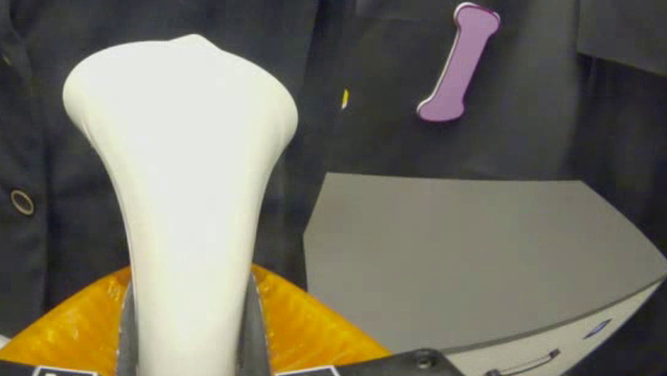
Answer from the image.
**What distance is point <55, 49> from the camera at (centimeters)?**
18.3 cm

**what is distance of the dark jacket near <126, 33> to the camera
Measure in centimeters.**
19.5 cm

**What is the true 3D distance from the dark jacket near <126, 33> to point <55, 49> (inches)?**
1.9 in

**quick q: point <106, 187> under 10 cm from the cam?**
No

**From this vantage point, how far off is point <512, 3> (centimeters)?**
74.3 cm

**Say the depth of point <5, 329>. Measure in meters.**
0.252 m

